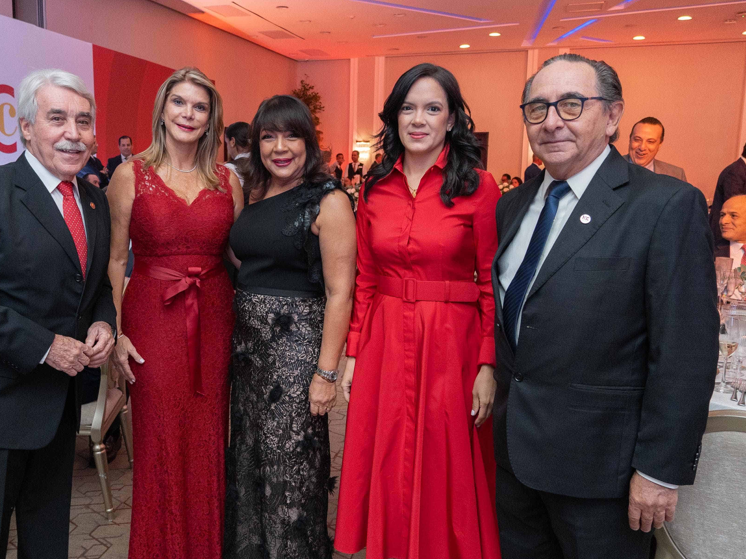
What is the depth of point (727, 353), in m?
2.148
